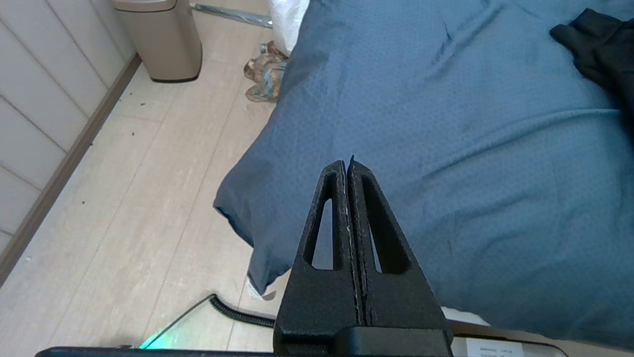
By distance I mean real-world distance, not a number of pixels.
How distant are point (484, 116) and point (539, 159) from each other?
0.233 feet

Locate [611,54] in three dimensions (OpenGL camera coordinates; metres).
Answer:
(0.336, 0.147, -0.369)

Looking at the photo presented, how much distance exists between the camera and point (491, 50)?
393 millimetres

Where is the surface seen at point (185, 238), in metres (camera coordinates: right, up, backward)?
(-0.285, -0.120, -0.702)

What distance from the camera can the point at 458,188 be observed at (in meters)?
0.32

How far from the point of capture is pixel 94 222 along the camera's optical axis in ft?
2.28

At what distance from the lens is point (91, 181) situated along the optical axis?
0.74m

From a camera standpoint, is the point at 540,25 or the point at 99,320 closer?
the point at 540,25

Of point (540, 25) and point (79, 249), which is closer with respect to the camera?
point (540, 25)

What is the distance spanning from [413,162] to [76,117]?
0.74 meters

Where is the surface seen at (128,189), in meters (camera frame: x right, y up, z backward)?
(-0.430, -0.015, -0.738)

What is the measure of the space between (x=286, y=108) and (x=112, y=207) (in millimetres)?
573

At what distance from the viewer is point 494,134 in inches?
13.31

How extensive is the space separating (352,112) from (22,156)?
63.0 centimetres

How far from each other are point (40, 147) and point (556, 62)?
0.86m

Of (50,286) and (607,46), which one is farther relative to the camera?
(50,286)

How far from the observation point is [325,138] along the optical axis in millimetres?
333

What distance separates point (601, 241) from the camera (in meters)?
0.32

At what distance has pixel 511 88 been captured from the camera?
367 millimetres

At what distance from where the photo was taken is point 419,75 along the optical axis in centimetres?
35.9

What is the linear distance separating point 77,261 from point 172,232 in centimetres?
18.8
